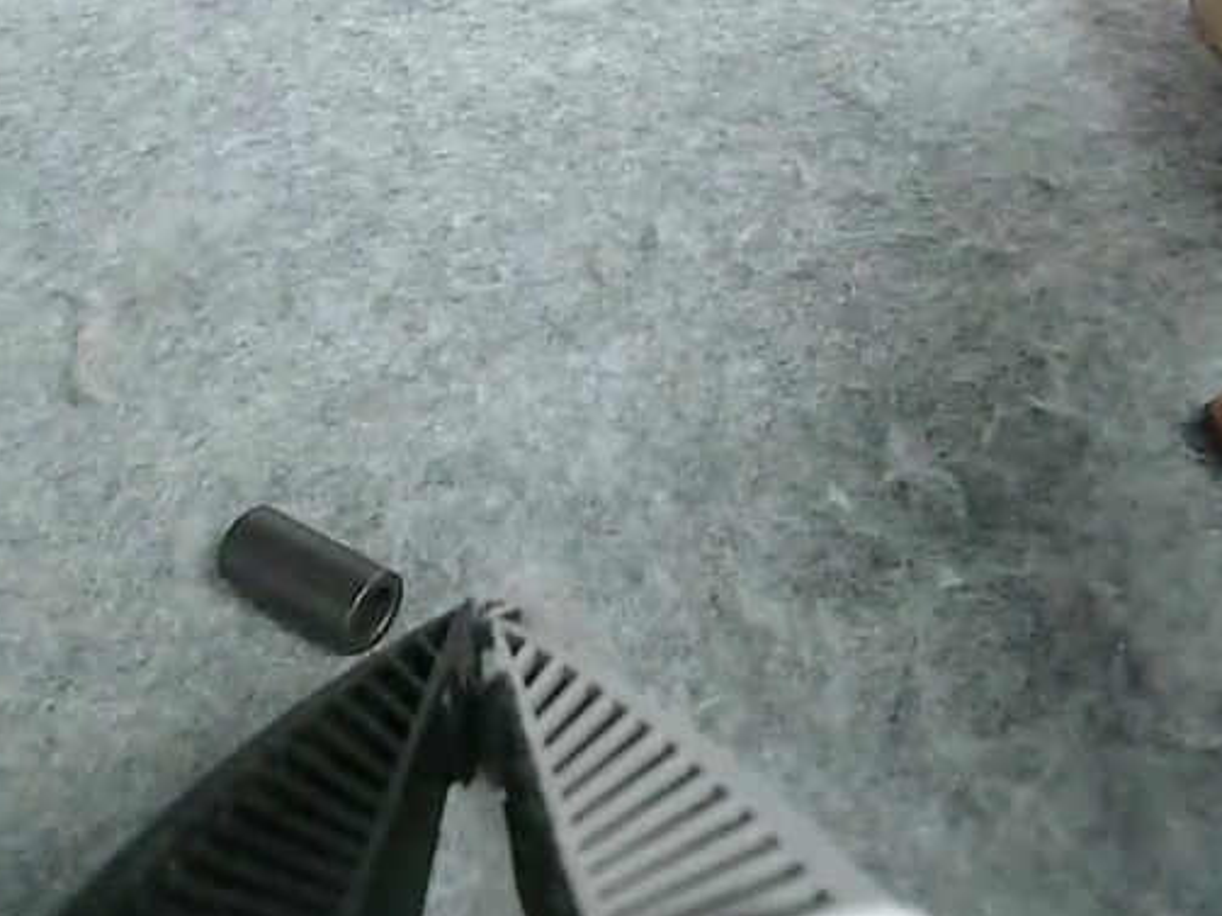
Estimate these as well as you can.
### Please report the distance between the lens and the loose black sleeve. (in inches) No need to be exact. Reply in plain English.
Close to 8 inches.

